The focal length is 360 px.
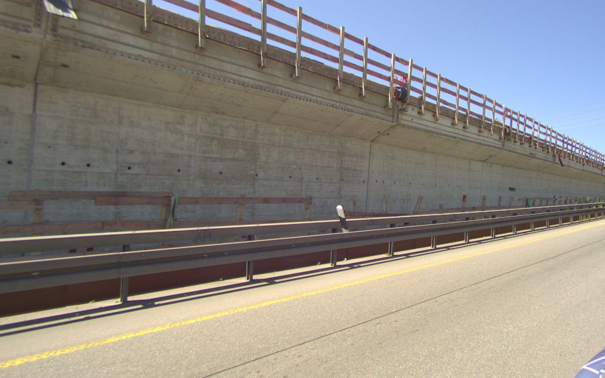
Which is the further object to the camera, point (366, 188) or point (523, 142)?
point (523, 142)

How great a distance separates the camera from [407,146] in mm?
14876

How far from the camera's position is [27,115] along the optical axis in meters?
6.81

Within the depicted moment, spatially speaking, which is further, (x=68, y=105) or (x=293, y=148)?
(x=293, y=148)

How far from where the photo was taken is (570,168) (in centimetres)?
2939

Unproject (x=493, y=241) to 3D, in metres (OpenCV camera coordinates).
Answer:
(5.98, 1.59, 11.09)

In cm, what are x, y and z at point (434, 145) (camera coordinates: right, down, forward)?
(580, -185, 1559)

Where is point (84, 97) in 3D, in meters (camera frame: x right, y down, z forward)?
(-4.47, -1.79, 7.39)

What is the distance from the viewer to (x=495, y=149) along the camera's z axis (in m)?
18.7

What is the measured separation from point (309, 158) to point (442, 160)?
8435 millimetres

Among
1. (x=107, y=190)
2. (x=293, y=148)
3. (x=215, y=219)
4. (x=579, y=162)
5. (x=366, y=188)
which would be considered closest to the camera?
(x=107, y=190)

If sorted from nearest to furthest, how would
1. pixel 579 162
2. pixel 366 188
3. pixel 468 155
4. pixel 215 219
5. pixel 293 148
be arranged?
pixel 215 219
pixel 293 148
pixel 366 188
pixel 468 155
pixel 579 162

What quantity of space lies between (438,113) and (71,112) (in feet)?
40.4

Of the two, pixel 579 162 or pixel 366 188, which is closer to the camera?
pixel 366 188

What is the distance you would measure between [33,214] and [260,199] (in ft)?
14.5

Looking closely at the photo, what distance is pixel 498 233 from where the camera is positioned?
563 inches

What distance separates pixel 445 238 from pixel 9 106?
1166cm

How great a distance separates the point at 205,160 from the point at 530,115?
20410 millimetres

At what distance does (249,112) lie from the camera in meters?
9.64

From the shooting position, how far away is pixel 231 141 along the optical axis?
958 centimetres

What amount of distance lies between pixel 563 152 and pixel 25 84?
1205 inches

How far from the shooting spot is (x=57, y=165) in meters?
7.15

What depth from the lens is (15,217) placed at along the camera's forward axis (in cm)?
675
